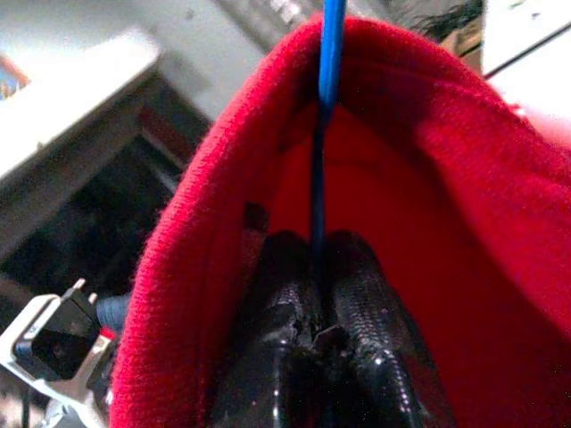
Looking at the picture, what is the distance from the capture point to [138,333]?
5.8 centimetres

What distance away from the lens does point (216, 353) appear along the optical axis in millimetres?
65

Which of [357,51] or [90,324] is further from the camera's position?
[90,324]

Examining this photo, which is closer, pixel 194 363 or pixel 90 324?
pixel 194 363

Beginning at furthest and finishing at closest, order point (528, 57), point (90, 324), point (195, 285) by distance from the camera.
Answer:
point (528, 57)
point (90, 324)
point (195, 285)

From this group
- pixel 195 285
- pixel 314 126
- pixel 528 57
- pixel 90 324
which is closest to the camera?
pixel 195 285

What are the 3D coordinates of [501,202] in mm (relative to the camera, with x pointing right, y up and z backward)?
(51, 1, -84)

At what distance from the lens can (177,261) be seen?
0.199 feet

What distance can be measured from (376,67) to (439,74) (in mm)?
13

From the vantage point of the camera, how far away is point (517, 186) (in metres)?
0.080

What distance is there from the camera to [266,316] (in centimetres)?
6.0

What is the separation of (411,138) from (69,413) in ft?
0.971

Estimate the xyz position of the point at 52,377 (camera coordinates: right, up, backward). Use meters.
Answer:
(-0.153, -0.111, -0.234)

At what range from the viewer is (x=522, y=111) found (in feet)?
1.591

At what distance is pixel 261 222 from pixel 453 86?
0.051m

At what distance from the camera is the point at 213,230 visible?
6.4cm

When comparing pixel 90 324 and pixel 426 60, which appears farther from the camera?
pixel 90 324

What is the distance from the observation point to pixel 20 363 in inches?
9.01

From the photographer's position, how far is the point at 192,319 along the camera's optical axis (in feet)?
0.202

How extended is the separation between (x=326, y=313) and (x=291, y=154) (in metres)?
0.043

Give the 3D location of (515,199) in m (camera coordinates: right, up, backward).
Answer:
(0.052, 0.002, -0.081)

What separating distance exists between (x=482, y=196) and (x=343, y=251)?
0.128 ft
